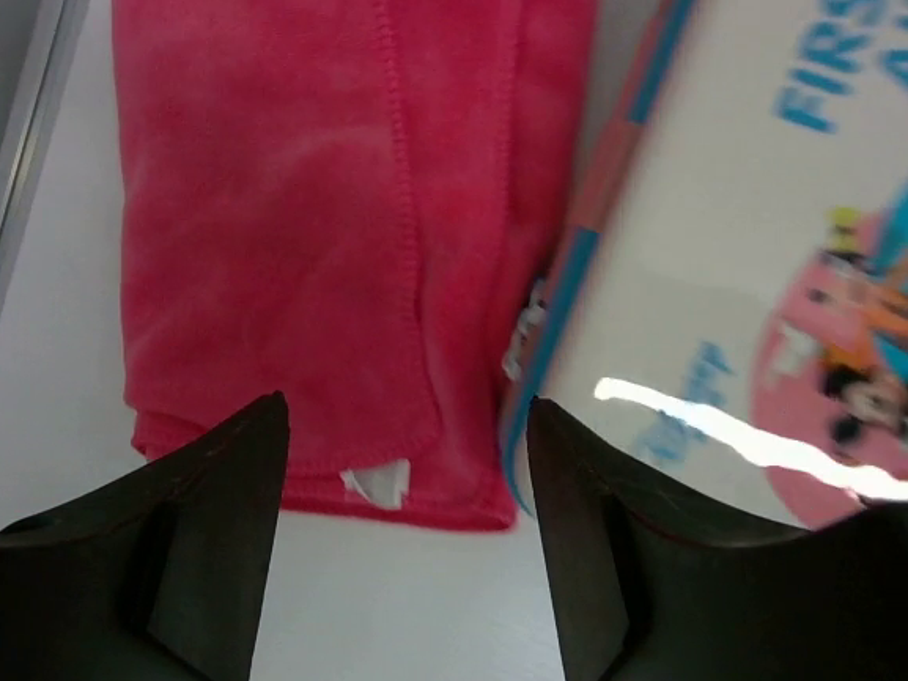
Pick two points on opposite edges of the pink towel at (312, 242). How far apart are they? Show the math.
Physical size ≈ 15.6 cm
Edge pixels: (125, 242), (549, 242)
Size in pixels = 549 - 125 = 424 px
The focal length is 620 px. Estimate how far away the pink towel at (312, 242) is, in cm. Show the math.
Depth = focal length * physical size / size in pixels = 620 * 15.6 / 424 = 22.8 cm
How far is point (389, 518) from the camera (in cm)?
24.1
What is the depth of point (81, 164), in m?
0.253
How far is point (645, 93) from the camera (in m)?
0.174
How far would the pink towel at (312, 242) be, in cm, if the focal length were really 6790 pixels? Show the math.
Depth = focal length * physical size / size in pixels = 6790 * 15.6 / 424 = 249.8 cm
